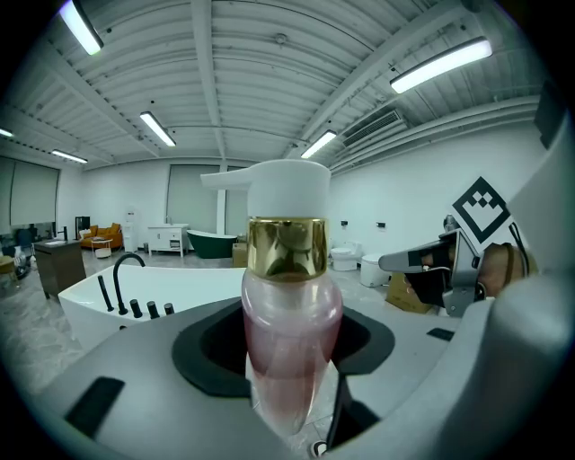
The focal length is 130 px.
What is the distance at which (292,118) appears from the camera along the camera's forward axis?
201.7 cm

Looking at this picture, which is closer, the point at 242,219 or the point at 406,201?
the point at 406,201

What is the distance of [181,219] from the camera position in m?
3.38

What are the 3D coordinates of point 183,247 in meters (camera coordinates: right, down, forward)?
(-2.683, 0.402, 3.139)

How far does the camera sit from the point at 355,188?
10.349 ft

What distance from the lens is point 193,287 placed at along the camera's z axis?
83.7 cm

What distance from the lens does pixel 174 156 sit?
2.83 m

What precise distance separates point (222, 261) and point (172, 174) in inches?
118.74

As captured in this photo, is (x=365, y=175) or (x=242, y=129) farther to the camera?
(x=365, y=175)

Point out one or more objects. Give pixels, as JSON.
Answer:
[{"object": "bottle", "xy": [289, 323]}]

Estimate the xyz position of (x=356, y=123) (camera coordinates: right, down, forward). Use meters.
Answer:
(1.227, -1.858, 1.775)

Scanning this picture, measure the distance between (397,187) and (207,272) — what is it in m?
3.29

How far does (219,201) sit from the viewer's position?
3.58 m

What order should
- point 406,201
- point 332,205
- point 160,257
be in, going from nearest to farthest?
point 406,201, point 160,257, point 332,205

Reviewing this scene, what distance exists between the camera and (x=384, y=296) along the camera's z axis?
5.600 feet

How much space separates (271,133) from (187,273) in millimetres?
2643

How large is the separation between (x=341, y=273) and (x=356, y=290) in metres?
0.72

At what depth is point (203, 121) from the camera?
6.378ft
